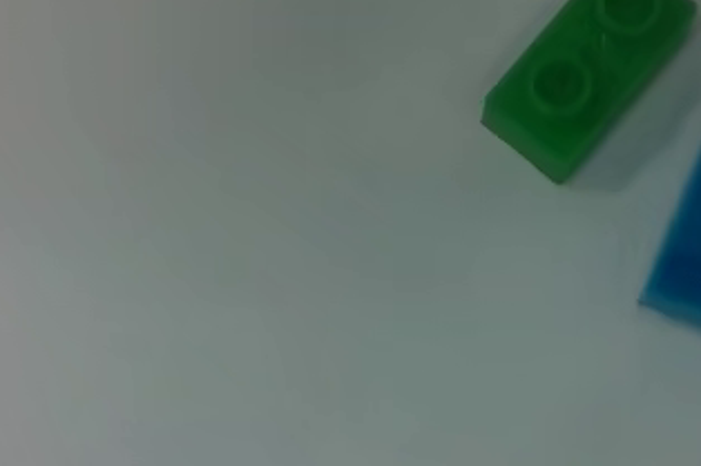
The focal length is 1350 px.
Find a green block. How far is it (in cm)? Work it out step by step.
Position in the image: (588, 63)
Opposite edges: (545, 27), (638, 103)
Apparent span = sqrt((638 - 545)^2 + (103 - 27)^2) = 120 px
True span: about 1.8 cm
Distance from the camera = focal length * true span / apparent span = 1350 * 1.8 / 120 = 20.2 cm
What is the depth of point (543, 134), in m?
0.202
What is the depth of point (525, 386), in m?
0.203
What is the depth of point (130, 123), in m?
0.209
